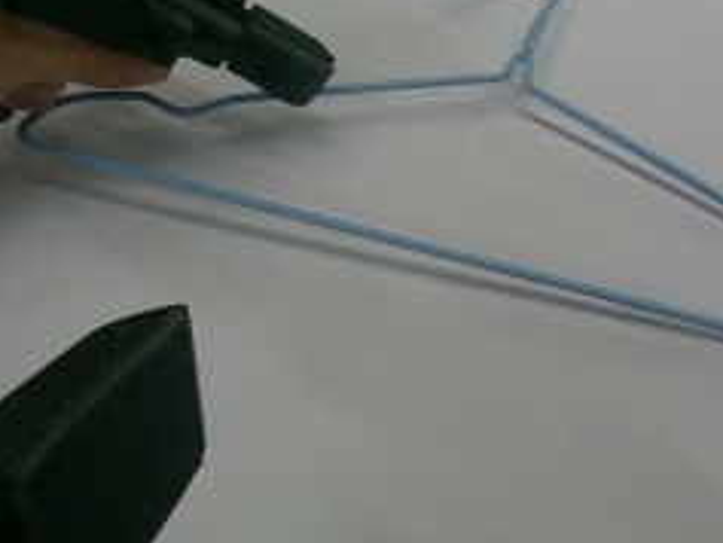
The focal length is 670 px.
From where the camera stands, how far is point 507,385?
23.3 centimetres

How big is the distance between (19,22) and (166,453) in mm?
225

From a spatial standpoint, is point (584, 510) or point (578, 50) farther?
point (578, 50)

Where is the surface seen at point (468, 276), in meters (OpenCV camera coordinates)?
(0.043, 0.002, 0.262)

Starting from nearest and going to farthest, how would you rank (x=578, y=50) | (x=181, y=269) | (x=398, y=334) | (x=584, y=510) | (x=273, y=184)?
(x=584, y=510) → (x=398, y=334) → (x=181, y=269) → (x=273, y=184) → (x=578, y=50)

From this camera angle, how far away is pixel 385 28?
0.358 metres

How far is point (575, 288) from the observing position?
24.9 centimetres

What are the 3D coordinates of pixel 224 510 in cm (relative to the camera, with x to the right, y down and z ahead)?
(-4.5, 8.0, 22.4)

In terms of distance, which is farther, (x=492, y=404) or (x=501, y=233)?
(x=501, y=233)

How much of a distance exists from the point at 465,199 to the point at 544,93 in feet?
0.239

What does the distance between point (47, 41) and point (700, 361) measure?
265 millimetres

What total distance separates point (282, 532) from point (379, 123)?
18.8cm

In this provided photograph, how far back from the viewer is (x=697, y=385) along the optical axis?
221 mm

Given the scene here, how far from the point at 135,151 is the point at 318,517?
0.199 m

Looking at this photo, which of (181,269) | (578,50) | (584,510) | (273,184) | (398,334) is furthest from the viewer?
(578,50)

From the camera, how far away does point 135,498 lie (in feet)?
0.259

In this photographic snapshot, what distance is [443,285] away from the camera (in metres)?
0.261

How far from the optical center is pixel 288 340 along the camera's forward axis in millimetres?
258

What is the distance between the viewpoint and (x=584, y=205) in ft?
0.894

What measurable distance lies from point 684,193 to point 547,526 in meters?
0.153

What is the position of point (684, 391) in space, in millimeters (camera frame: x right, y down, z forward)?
(114, 42, 220)

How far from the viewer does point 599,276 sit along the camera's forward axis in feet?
0.827

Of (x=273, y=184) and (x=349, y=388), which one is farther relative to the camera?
(x=273, y=184)
